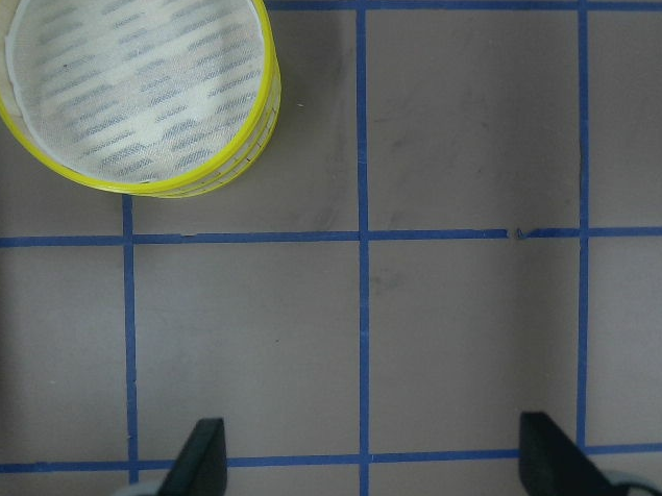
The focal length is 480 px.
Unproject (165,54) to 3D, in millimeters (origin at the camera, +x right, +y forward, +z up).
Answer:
(-139, 403, 162)

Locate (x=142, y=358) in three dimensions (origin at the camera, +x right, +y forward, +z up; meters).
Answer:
(-0.197, 0.507, -0.116)

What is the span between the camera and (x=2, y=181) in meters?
0.492

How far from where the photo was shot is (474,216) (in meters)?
0.510

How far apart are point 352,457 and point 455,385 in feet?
0.444

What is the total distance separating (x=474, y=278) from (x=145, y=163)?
0.345 m

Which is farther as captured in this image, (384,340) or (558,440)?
(384,340)

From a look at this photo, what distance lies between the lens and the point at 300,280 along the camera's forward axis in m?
0.508

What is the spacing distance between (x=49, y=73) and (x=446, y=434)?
20.25 inches

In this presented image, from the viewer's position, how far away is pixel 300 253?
1.662 ft

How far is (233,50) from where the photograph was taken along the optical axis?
405mm

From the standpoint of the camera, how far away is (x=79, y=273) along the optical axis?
500mm

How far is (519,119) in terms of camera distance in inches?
19.92

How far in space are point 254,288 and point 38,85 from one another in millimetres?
263

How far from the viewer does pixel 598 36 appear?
50.3 cm

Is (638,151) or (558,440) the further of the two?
(638,151)

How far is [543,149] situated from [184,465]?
49.6cm

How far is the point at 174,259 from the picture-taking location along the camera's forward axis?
0.503 metres

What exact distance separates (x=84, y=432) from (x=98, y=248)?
19.5 cm

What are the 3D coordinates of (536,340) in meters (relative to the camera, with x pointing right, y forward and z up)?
(0.223, 0.520, -0.100)

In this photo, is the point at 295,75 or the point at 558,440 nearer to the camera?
the point at 558,440
